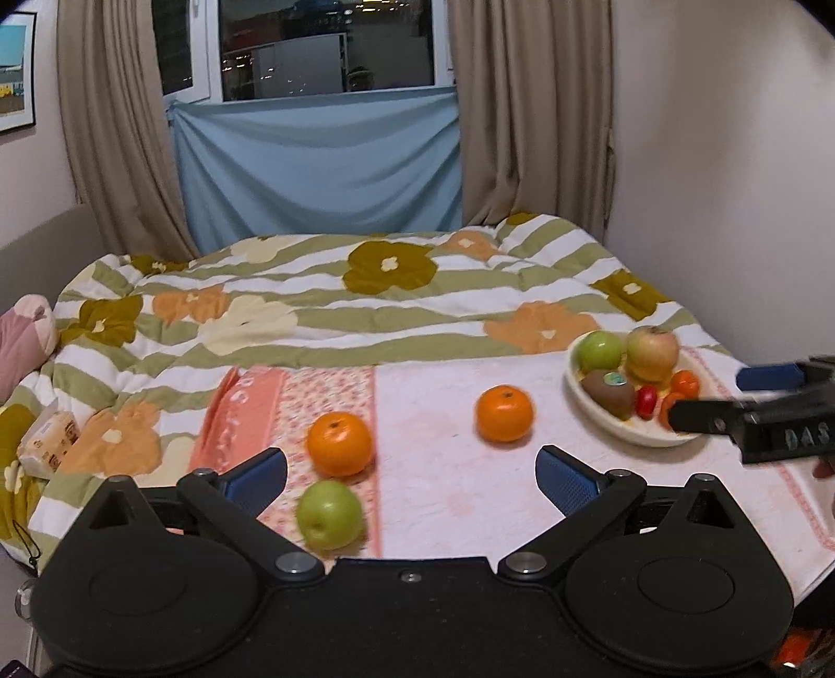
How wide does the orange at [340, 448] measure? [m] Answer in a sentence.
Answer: The estimated width of the orange at [340, 448] is 0.056 metres.
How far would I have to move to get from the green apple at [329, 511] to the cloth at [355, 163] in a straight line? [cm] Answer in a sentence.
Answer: As the crow flies, the green apple at [329, 511] to the cloth at [355, 163] is 145.4 centimetres.
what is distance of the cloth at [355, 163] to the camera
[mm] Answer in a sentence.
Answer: The distance between the lens and the cloth at [355, 163] is 1392 millimetres.
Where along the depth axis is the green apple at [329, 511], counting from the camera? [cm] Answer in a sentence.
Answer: The range from the camera to the green apple at [329, 511] is 26.2 centimetres.
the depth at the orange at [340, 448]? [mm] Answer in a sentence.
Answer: The orange at [340, 448] lies at roughly 320 millimetres from the camera.
